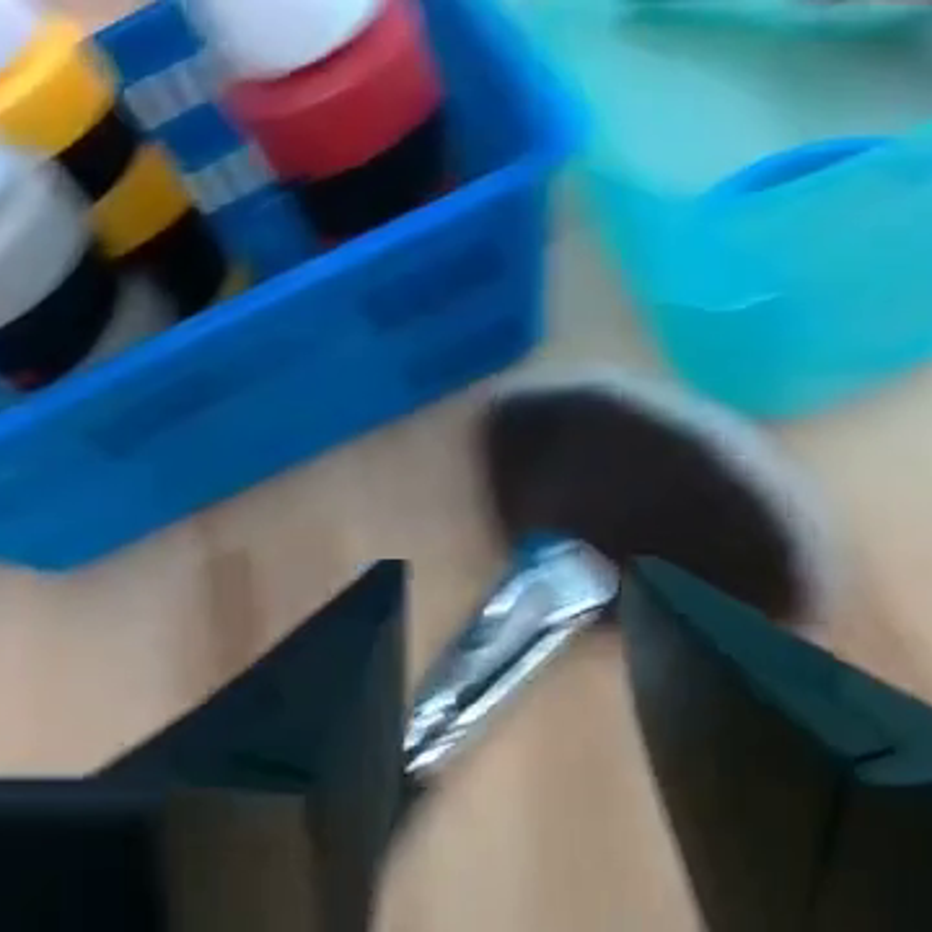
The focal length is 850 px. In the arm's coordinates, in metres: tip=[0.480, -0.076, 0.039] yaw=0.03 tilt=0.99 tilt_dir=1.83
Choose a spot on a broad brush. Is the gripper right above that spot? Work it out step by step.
Broad brush: at (539, 614)
Where the gripper would land: (599, 706)
Gap right in the picture ~ -0.009 m
Gap up in the picture ~ 0.016 m
Picture right, in the arm's axes = (cos(yaw), sin(yaw)) = (cos(0.03), sin(0.03)) = (1.000, 0.030)
Picture up, in the arm's axes = (-sin(yaw), cos(yaw)) = (-0.030, 1.000)
Move = gap right * picture right + gap up * picture up = -0.009 * (1.000, 0.030) + 0.016 * (-0.030, 1.000) = (-0.009, 0.016) m
New position = tip + move = (0.480, -0.076) + (-0.009, 0.016) = (0.471, -0.060) m
Distance to move = sqrt((-0.009)**2 + 0.016**2) = 0.018 m
Lined up (within 0.02 m)? 0.018 < 0.02, so yes
